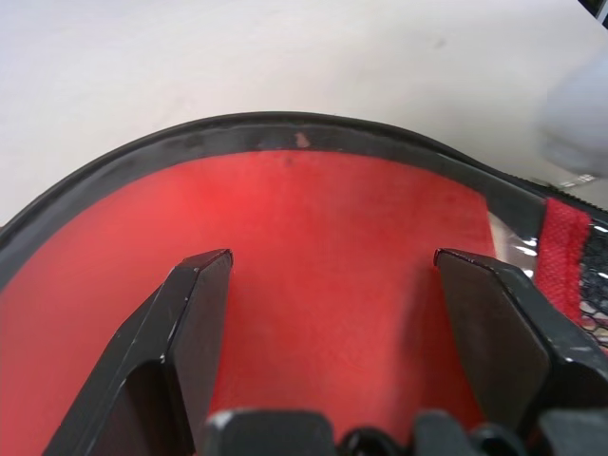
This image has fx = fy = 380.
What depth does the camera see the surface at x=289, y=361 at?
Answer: around 3.7 inches
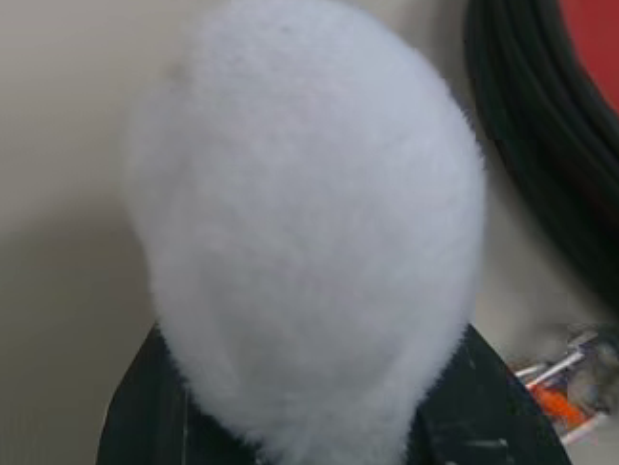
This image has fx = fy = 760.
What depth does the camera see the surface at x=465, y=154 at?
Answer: around 2.7 inches
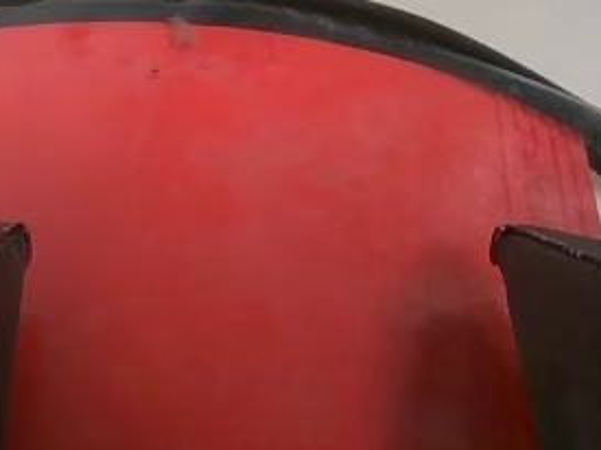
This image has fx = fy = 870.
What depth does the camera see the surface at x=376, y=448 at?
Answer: around 4.0 inches
